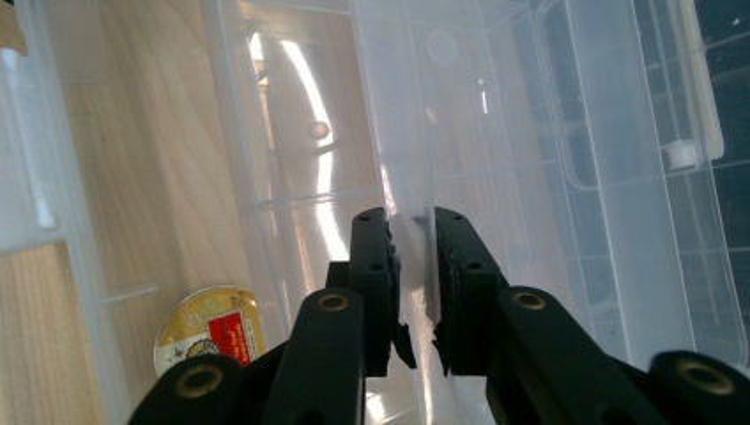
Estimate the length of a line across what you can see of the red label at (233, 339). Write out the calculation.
Real size ~ 1.6 cm
Opposite edges: (216, 344), (245, 337)
Size in the image = sqrt((245 - 216)**2 + (344 - 337)**2) = 30 px
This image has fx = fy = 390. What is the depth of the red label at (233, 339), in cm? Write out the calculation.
Distance = focal length * real size / size in the image = 390 * 1.6 / 30 = 20.8 cm
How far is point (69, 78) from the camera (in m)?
0.216
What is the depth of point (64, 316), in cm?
20.4
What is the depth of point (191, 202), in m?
0.243
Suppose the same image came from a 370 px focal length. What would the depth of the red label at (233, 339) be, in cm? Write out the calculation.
Distance = focal length * real size / size in the image = 370 * 1.6 / 30 = 19.7 cm
